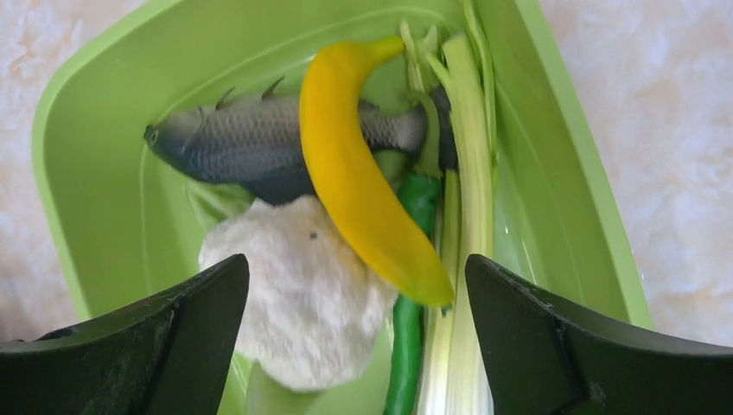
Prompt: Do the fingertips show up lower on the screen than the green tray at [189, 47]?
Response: yes

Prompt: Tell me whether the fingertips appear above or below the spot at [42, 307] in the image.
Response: above

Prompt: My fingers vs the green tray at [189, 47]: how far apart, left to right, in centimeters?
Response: 10.0 to the left

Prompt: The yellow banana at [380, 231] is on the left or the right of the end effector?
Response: right

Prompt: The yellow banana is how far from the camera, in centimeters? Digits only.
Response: 17.9

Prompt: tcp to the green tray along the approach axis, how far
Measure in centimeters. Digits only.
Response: 13.4

